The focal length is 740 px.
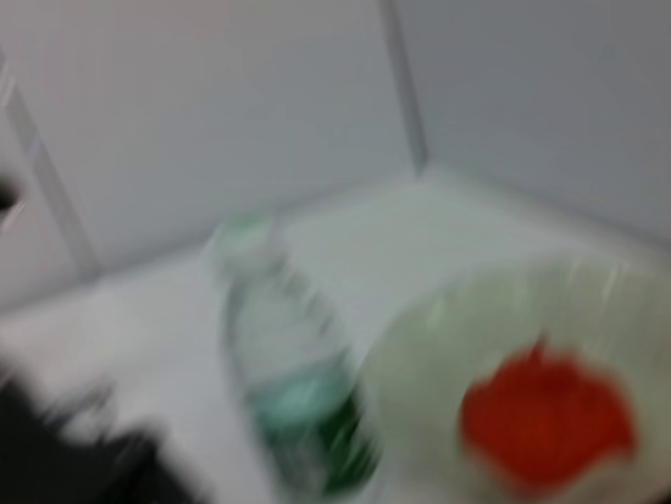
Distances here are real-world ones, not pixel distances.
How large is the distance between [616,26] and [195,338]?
1.375ft

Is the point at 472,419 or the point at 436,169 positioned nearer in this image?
the point at 472,419

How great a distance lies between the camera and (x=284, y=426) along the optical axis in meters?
0.361

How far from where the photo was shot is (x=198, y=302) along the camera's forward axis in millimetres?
707

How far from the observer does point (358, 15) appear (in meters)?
0.838

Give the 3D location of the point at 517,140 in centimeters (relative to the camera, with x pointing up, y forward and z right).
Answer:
(10.8, 71.2, 17.7)

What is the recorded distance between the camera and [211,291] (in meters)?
0.724

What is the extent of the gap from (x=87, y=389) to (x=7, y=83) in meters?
0.332

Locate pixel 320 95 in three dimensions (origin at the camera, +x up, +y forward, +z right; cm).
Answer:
(18.0, 85.1, -1.8)

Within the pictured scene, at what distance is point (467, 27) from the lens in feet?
2.343

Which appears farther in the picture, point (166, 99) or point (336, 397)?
point (166, 99)

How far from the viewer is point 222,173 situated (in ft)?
2.766

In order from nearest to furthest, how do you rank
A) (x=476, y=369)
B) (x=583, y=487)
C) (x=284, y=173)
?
(x=583, y=487), (x=476, y=369), (x=284, y=173)

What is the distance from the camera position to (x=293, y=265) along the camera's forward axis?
731 millimetres

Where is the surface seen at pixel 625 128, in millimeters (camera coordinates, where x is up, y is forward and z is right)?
(96, 572, 226)

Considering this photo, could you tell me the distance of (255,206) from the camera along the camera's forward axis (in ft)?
2.852

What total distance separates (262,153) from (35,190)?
243mm

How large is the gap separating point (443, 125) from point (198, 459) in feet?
1.613

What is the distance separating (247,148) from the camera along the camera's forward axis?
84.2cm

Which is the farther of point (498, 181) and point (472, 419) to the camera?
point (498, 181)

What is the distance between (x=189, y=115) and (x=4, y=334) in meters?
0.292

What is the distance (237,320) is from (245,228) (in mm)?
47

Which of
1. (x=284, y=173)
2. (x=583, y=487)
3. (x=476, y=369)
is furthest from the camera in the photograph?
(x=284, y=173)
